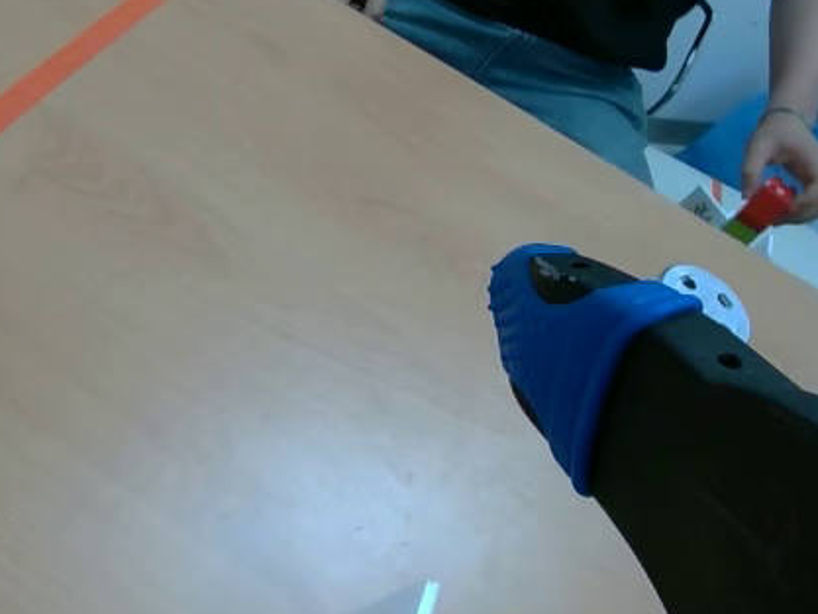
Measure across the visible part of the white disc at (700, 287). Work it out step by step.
Physical span ~ 7.2 cm
Edge pixels: (673, 267), (748, 324)
Span in pixels = sqrt((748 - 673)**2 + (324 - 267)**2) = 94 px
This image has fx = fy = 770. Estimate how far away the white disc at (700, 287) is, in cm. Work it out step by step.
Depth = focal length * physical span / span in pixels = 770 * 7.2 / 94 = 59.0 cm
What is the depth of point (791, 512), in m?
0.066
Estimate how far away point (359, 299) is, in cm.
48.0
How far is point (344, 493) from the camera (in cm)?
40.1
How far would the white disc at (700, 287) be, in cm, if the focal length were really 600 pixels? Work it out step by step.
Depth = focal length * physical span / span in pixels = 600 * 7.2 / 94 = 46.0 cm
